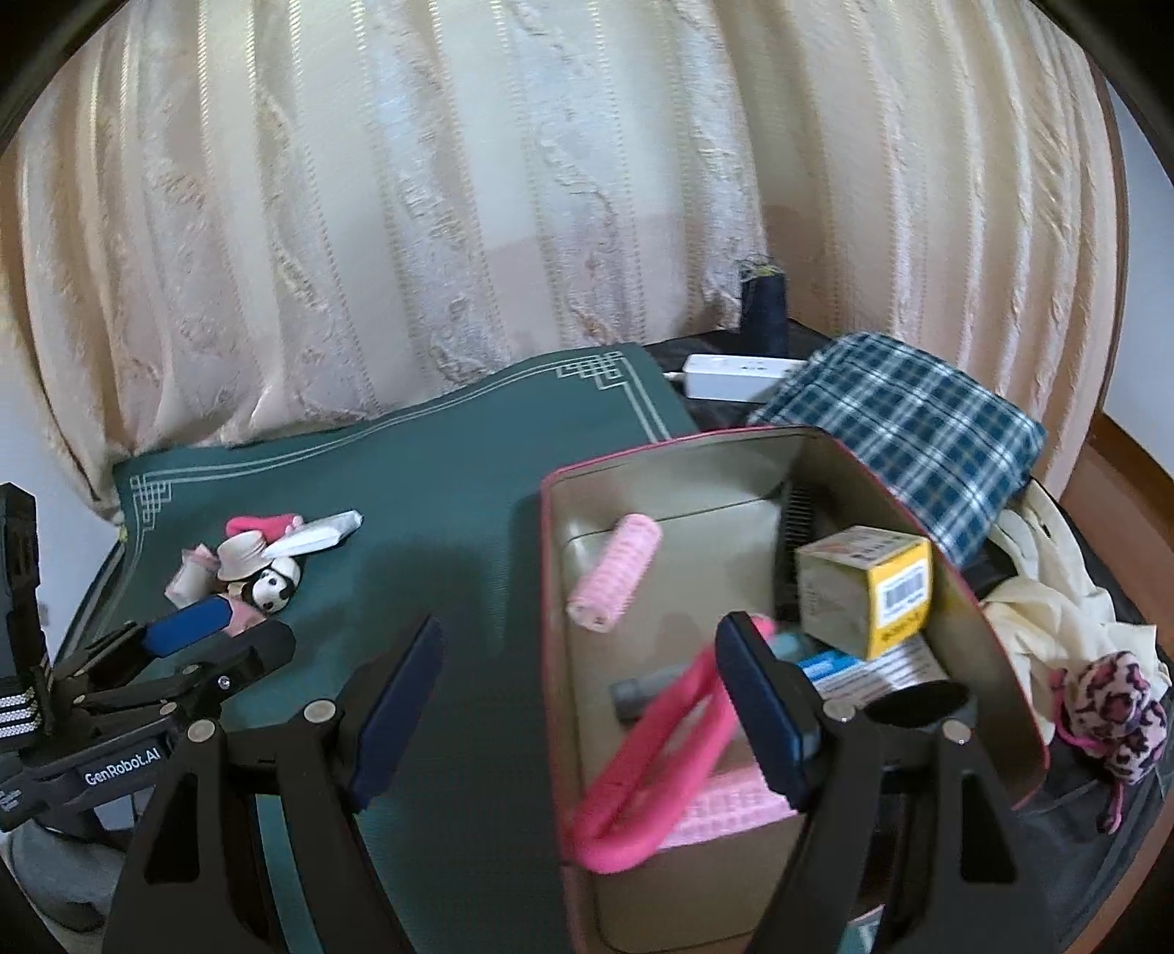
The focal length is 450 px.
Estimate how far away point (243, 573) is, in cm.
31.3
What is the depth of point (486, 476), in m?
0.38
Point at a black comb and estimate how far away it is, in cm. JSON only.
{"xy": [797, 529], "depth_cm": 24.3}
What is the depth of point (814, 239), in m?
0.43
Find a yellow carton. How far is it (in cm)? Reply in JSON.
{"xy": [866, 588], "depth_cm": 15.3}
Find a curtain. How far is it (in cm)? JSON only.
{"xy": [439, 219], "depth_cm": 35.8}
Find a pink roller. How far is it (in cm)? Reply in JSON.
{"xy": [615, 579], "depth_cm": 23.4}
